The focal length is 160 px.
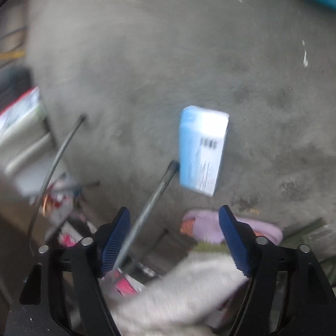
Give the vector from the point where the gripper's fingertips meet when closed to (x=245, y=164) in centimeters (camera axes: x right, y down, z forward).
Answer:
(10.2, -4.4, 7.8)

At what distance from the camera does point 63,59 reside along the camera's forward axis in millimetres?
269

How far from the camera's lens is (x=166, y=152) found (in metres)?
0.284

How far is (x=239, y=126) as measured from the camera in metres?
0.178

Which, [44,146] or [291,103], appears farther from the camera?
[44,146]

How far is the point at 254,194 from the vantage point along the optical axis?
9.04 inches

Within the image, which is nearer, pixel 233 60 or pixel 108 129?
pixel 233 60

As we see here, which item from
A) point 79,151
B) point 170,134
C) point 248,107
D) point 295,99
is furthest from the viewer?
point 79,151

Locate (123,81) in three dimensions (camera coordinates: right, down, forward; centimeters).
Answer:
(-7.6, -14.5, 23.1)

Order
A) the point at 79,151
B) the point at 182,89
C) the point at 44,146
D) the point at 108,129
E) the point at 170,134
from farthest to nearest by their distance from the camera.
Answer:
the point at 44,146 > the point at 79,151 > the point at 108,129 > the point at 170,134 > the point at 182,89

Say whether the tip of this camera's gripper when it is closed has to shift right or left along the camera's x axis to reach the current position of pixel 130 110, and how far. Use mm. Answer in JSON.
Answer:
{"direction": "left", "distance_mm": 77}

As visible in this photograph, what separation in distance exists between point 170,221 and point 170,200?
0.099 m

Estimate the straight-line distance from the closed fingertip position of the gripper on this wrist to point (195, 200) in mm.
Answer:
204

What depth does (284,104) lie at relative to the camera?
12.7 centimetres

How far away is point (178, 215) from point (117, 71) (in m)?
0.355

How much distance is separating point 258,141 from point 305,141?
63mm

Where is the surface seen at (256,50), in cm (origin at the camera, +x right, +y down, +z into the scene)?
(8.8, -12.2, 10.9)

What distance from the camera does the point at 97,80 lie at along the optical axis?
0.260m

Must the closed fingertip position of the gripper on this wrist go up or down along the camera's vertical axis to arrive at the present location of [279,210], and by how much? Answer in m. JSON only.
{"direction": "down", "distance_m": 0.034}

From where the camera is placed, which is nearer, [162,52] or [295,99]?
[295,99]

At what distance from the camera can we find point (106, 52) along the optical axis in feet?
0.678

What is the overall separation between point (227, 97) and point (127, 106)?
6.93 inches

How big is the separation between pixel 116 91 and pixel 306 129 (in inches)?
11.69

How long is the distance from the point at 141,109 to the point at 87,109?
0.186m

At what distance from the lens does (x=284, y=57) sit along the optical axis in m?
0.095

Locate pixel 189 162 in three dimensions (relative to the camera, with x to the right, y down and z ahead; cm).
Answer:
(3.7, -0.9, 26.4)

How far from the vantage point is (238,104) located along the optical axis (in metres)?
0.162
